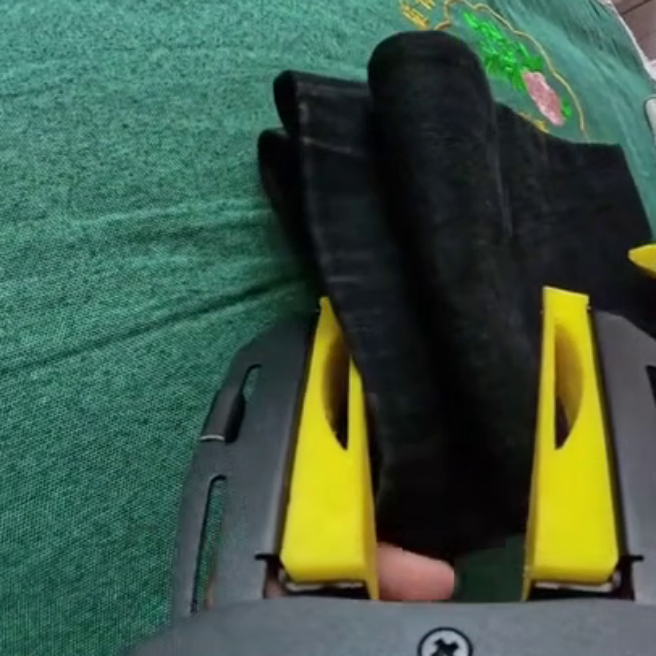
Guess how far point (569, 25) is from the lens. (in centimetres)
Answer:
52.5 cm
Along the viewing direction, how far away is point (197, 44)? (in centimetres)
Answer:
18.4 cm
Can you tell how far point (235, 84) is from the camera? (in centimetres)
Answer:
19.1 cm
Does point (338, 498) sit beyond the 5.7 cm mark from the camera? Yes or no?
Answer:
Yes
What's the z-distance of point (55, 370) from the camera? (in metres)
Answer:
0.135 m
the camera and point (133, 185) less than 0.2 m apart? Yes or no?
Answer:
Yes
